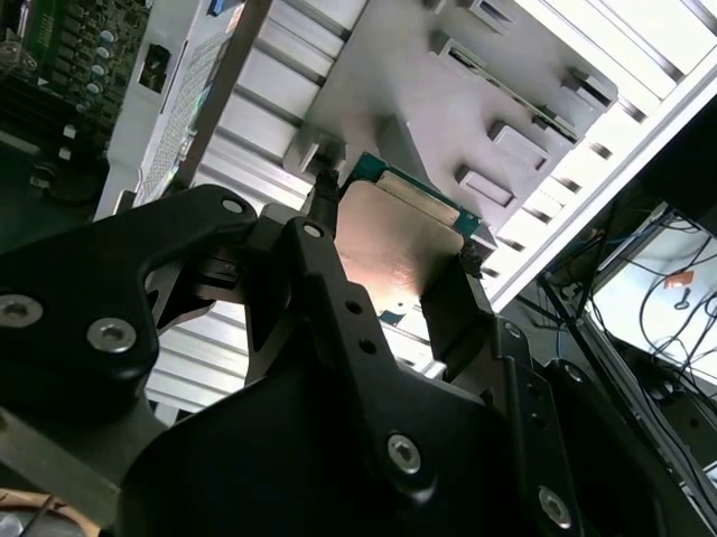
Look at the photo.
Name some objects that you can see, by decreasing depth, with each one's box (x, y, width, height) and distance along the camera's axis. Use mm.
gray fixture plate: [306, 0, 310, 232]; 364 mm
green circuit board: [0, 0, 150, 140]; 320 mm
green circuit board: [342, 152, 140, 87]; 133 mm

